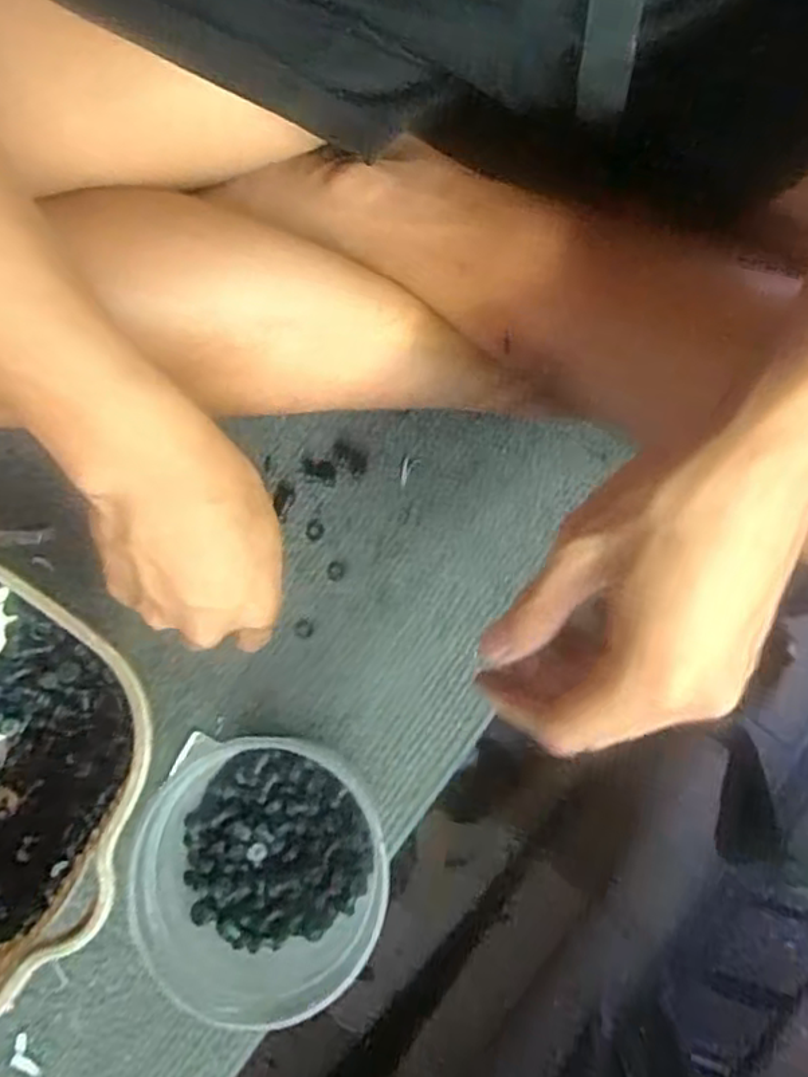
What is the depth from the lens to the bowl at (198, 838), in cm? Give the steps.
Opposite edges: (259, 736), (259, 1033)
True span parallel to the image plane ≈ 14.3 cm
Span in the image = 1033 - 736 = 297 px
Focal length ≈ 820 px
Distance = focal length * true span / span in the image = 820 * 14.3 / 297 = 39.5 cm
